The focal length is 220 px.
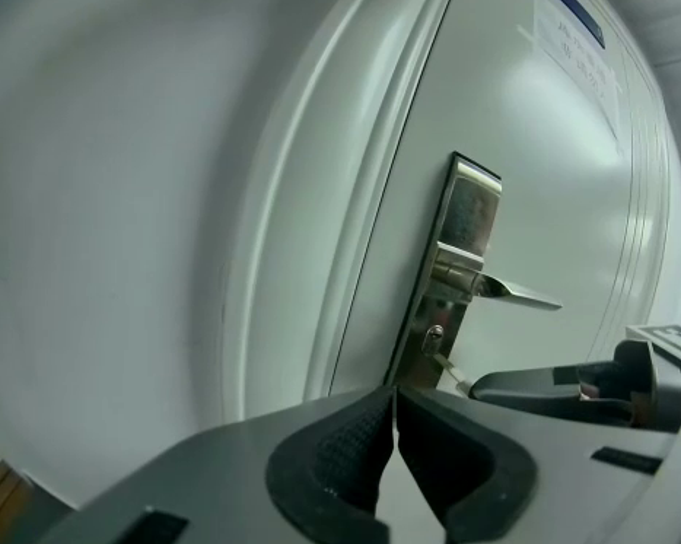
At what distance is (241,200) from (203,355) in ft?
0.498

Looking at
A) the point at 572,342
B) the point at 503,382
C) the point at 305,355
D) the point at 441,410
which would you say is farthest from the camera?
the point at 572,342

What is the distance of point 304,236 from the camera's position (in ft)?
0.615

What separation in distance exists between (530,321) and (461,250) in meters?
0.185

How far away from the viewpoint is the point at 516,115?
19.0cm

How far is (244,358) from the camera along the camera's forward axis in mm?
195

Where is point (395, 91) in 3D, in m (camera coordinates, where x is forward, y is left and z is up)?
(0.178, -0.046, 0.179)

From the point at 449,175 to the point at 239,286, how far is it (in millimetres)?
223

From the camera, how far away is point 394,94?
17.9 centimetres

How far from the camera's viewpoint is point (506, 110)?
0.620 feet

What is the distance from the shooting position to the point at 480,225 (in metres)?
0.201

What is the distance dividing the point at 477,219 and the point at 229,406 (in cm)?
32.7

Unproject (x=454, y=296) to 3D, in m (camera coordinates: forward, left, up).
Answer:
(0.210, -0.119, -0.026)

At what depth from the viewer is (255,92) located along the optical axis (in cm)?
16.8

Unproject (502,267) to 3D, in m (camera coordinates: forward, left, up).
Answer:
(0.224, -0.197, 0.007)

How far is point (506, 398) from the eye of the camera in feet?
0.326

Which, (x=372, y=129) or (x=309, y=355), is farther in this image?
(x=309, y=355)

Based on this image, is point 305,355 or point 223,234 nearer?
point 223,234

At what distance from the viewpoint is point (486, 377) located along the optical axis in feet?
0.395

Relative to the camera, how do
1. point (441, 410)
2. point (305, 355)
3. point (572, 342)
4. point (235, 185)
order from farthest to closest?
point (572, 342), point (305, 355), point (235, 185), point (441, 410)

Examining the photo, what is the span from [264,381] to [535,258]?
1.193ft

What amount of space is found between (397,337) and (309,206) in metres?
0.159

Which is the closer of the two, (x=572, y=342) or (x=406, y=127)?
(x=406, y=127)
